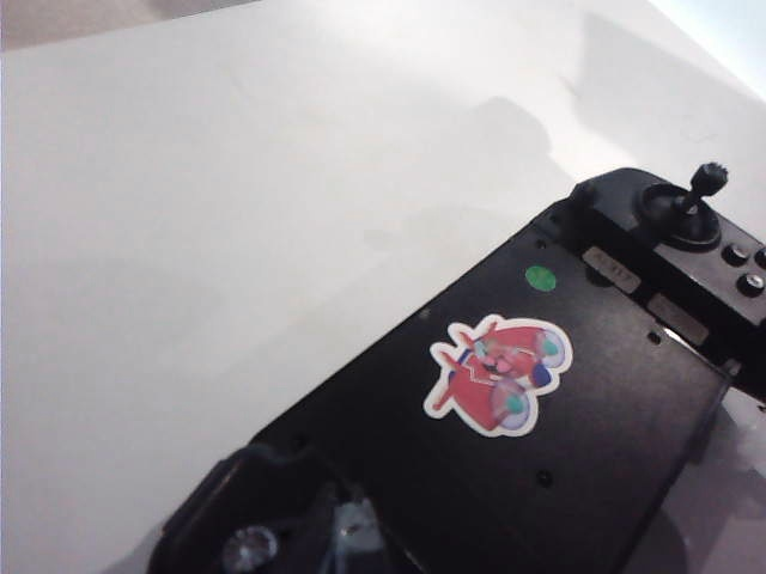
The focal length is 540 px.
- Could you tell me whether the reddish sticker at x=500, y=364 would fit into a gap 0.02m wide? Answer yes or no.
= no
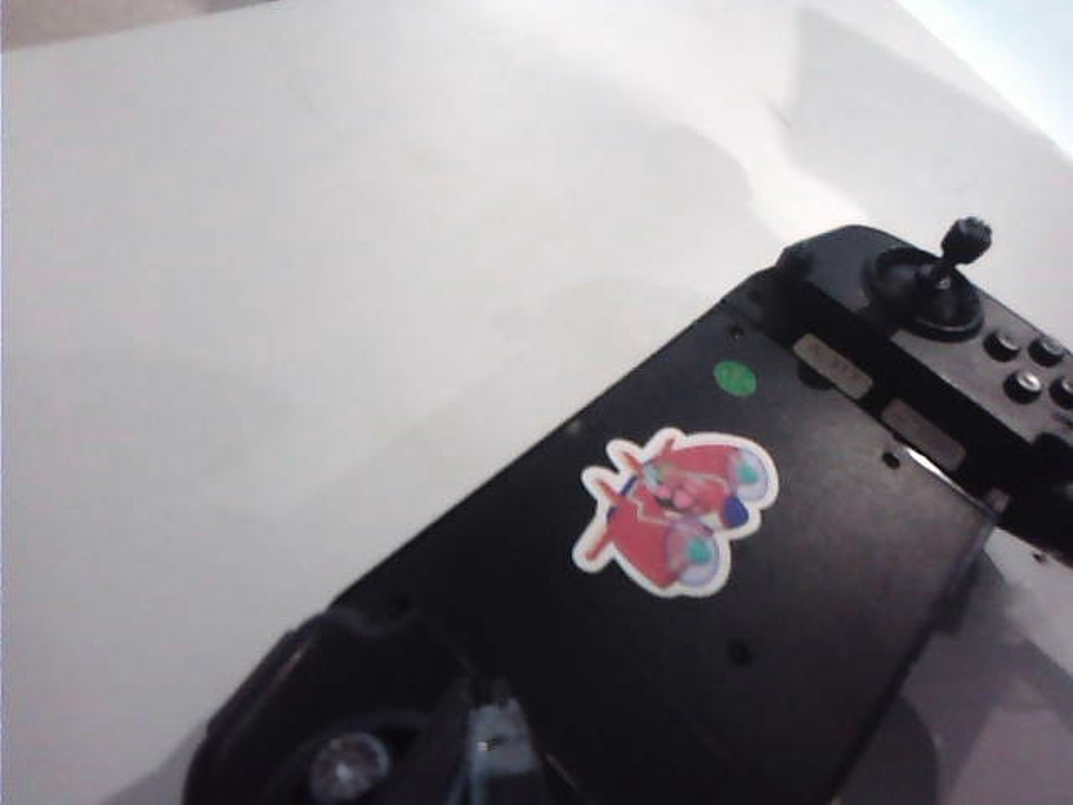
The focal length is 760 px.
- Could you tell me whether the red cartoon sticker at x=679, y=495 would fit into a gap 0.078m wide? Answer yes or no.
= yes
